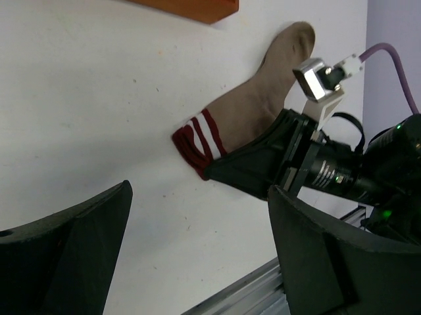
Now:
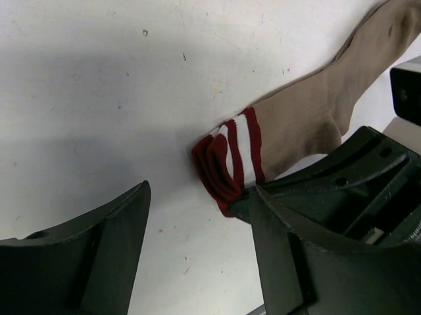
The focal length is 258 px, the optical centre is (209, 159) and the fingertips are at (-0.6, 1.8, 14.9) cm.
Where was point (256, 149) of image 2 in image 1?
[216, 134]
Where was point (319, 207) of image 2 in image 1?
[260, 164]
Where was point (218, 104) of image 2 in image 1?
[183, 112]
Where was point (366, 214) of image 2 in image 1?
[285, 161]
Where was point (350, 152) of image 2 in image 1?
[274, 125]
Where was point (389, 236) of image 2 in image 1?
[299, 171]
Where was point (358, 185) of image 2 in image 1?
[274, 142]
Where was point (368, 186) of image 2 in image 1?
[283, 142]
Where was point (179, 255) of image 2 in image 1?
[180, 215]
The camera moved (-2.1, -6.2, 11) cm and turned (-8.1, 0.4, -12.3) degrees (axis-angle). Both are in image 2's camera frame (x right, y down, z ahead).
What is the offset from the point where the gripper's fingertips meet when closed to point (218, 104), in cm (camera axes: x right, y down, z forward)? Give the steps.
Same point in image 1: (183, 112)
Lens distortion: small
With the camera's turn undone = (183, 112) rotated by (8.1, -0.4, 12.3) degrees = (195, 68)
Parallax in y = 68 - 104 = -36 px
Pixels from centre = 68 - 159 = -91 px
Depth = (focal length × move down - pixels from centre × move ahead) / parallax = (258 × (-6.2) - (-91) × 11) / (-36) = (-1599.6 - (-1001)) / (-36) = -598.6 / (-36) = 16.6 cm
Right of the camera = (x - centre x) × depth / focal length = (218 - 209) × 16.6 / 258 = 0.6 cm
Down from the camera = (y - centre y) × depth / focal length = (104 - 159) × 16.6 / 258 = -3.5 cm
From the fingertips = (right, down, depth) - fingertips = (0.6, -3.5, 16.6) - (-0.6, 1.8, 14.9) = (1.2, -5.3, 1.7) cm
Between the fingers? no
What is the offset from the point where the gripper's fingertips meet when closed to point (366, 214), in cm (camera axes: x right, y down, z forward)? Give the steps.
Same point in image 1: (285, 161)
Lens distortion: small
With the camera's turn undone = (285, 161) rotated by (8.1, -0.4, 12.3) degrees = (285, 141)
Parallax in x = 285 - 366 = -81 px
Pixels from centre = 285 - 209 = 76 px
Depth = (focal length × move right - pixels from centre × move ahead) / parallax = (258 × (-2.1) - 76 × 11) / (-81) = (-541.8 - 836) / (-81) = -1377.8 / (-81) = 17.0 cm
Right of the camera = (x - centre x) × depth / focal length = (366 - 209) × 17.0 / 258 = 10.3 cm
Down from the camera = (y - centre y) × depth / focal length = (214 - 159) × 17.0 / 258 = 3.6 cm
From the fingertips = (right, down, depth) - fingertips = (10.3, 3.6, 17.0) - (-0.6, 1.8, 14.9) = (10.9, 1.8, 2.1) cm
Between the fingers? no
